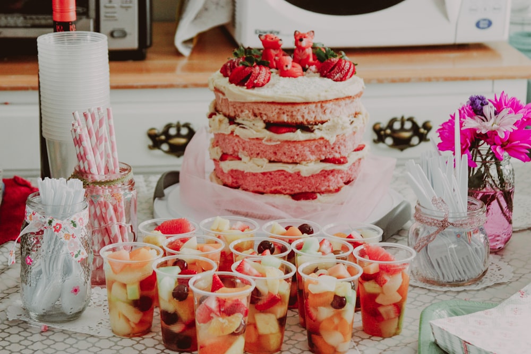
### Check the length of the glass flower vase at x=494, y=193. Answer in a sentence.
A ruler laid along the glass flower vase at x=494, y=193 would read about 13 centimeters.

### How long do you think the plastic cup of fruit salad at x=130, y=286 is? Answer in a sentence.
Physically, the plastic cup of fruit salad at x=130, y=286 is about 11 centimeters in length.

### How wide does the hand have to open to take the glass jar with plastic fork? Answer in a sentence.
The glass jar with plastic fork has a width of 10 centimeters.

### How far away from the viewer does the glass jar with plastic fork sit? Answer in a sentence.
The range from the camera to the glass jar with plastic fork is 137 centimeters.

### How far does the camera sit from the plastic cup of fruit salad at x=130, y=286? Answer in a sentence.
The plastic cup of fruit salad at x=130, y=286 has a depth from the camera of 125 centimeters.

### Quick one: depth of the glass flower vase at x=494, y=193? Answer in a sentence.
Relative to the camera, the glass flower vase at x=494, y=193 sits at a depth of 145 centimeters.

